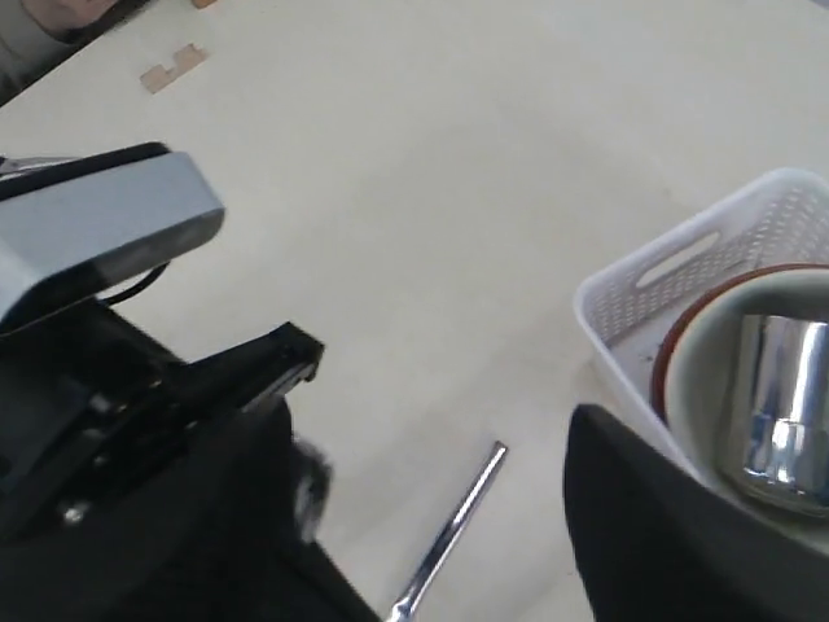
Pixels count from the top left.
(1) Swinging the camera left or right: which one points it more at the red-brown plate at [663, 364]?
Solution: right
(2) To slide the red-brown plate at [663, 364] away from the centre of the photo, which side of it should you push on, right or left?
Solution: left
